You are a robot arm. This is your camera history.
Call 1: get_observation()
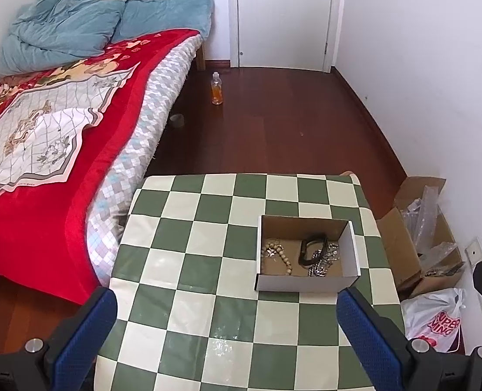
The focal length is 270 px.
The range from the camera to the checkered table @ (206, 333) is 0.4 m.
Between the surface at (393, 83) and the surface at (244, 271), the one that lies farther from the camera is the surface at (393, 83).
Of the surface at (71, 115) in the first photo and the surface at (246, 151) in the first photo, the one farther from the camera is the surface at (246, 151) in the first photo.
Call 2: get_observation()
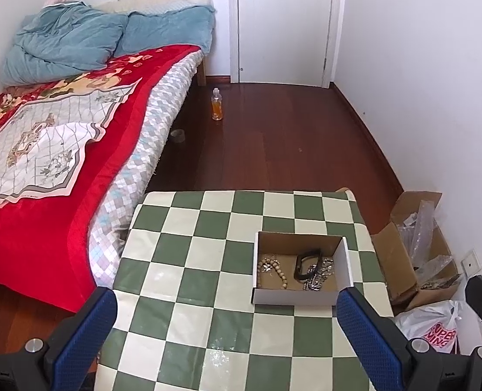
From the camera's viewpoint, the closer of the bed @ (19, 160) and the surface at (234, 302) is the surface at (234, 302).
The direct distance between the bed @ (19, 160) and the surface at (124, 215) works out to 0.6 m.
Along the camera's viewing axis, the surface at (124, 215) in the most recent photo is 0.6 m out.
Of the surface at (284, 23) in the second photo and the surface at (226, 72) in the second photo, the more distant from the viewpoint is the surface at (226, 72) in the second photo.
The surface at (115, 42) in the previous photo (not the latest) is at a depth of 1.6 m.
